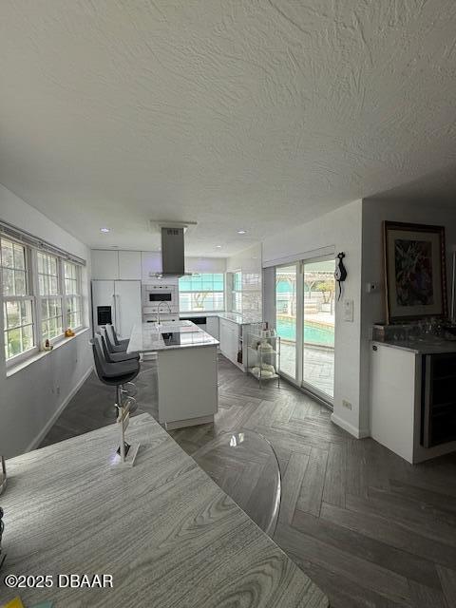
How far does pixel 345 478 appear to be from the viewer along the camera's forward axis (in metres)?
2.13

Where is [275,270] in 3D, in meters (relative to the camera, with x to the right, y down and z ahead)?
(0.88, -0.62, 4.73)

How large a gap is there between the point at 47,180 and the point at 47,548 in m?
2.38

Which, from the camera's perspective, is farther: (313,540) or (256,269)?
(256,269)

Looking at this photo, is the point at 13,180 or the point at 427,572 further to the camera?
the point at 13,180

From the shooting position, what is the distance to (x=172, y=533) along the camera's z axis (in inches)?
31.5

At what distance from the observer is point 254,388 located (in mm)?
4145

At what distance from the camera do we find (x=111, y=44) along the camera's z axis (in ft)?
3.07

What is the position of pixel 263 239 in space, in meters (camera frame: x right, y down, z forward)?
(0.65, -1.17, 4.68)

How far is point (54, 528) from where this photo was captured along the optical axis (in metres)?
0.81

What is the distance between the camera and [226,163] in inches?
72.5

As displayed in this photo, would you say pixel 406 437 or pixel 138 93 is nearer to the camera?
pixel 138 93

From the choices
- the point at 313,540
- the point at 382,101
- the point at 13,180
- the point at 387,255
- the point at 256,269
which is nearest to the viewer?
the point at 382,101

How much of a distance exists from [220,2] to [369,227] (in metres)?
2.33

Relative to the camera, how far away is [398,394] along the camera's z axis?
7.90 feet

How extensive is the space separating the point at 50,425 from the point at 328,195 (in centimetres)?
394

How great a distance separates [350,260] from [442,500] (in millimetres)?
2118

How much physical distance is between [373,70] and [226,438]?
1.91 metres

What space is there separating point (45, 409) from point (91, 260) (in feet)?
11.7

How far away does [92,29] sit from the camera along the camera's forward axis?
884 millimetres

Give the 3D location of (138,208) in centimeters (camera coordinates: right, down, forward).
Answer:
(-99, -106, 284)

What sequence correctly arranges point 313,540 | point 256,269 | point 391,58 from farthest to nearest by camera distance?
point 256,269 → point 313,540 → point 391,58

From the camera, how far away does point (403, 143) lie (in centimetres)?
159
